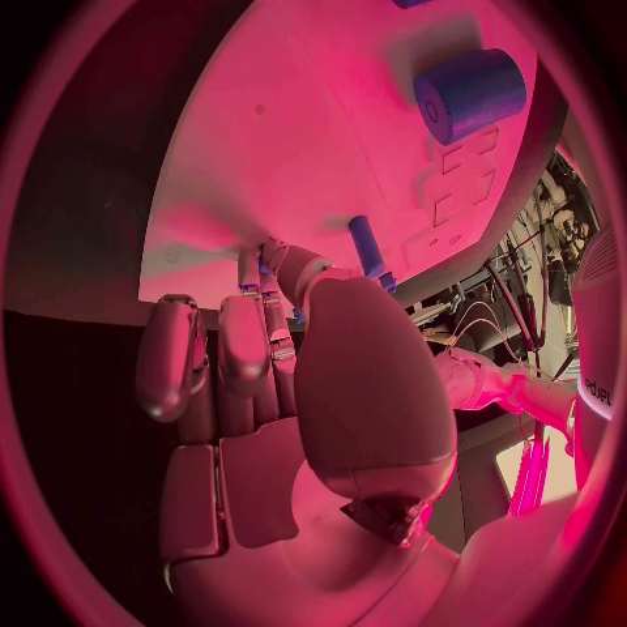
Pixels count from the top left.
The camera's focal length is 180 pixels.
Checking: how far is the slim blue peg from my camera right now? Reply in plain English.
I'd estimate 120 mm.

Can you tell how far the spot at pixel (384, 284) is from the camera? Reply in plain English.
About 247 mm from the camera.

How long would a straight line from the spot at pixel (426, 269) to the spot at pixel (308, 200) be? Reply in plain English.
That's roughly 325 mm.

